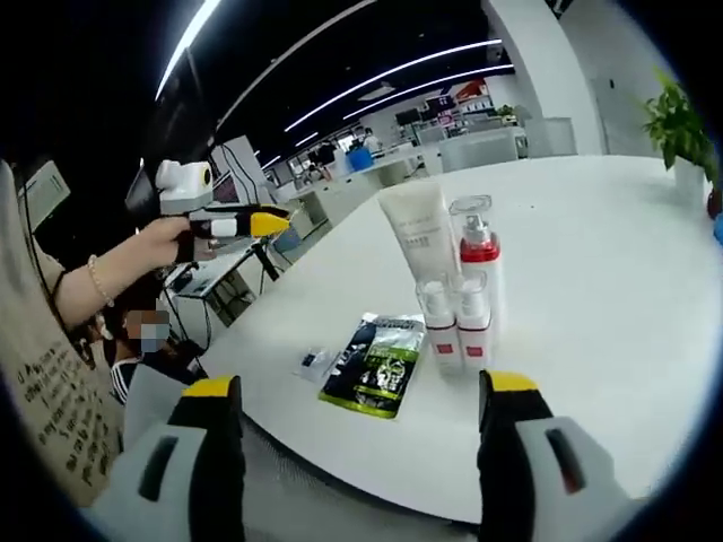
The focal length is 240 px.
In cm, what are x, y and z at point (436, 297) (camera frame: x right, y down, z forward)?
(6.3, 2.2, 18.6)

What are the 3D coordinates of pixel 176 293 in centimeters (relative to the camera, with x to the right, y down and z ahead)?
(-66.8, 8.4, 67.9)

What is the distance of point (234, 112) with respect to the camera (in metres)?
2.912

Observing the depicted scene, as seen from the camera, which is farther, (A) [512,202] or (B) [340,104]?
(B) [340,104]

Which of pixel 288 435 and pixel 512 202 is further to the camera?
pixel 512 202

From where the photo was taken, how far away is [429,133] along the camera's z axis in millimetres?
3087

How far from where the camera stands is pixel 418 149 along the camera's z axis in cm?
253.1

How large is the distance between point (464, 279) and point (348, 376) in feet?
0.647

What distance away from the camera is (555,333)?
198 mm

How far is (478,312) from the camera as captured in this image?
16.9cm

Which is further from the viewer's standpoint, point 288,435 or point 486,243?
point 288,435

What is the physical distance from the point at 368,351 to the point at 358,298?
14.3 cm

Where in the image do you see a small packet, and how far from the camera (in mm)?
(313, 363), 339 mm

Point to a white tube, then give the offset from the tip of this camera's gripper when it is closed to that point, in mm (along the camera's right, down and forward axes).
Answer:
(418, 232), offset (42, -90, 81)

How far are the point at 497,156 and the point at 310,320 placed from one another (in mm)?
1119

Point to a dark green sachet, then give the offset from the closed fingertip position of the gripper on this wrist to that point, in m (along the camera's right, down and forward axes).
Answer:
(377, 364), offset (0.012, 0.064, 0.158)

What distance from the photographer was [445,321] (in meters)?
0.189

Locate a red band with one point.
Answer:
(477, 254)

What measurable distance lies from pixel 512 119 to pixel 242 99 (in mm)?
4499

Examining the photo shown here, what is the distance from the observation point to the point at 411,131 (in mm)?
4428

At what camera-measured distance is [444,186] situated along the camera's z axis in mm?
835
